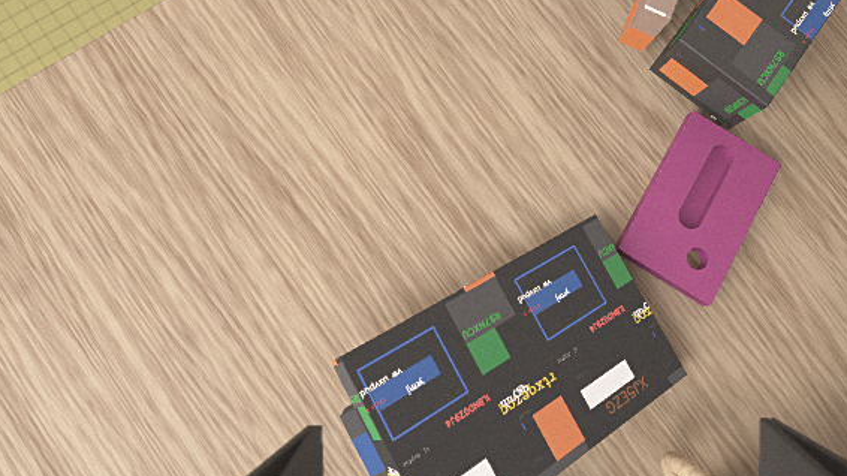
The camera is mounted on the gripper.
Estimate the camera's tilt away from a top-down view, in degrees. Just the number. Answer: 7
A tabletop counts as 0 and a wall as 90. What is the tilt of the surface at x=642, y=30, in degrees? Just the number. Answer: 90
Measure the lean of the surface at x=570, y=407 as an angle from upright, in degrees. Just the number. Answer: 73
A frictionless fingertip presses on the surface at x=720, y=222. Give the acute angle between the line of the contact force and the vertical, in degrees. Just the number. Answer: 0
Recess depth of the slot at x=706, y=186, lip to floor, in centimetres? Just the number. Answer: 1
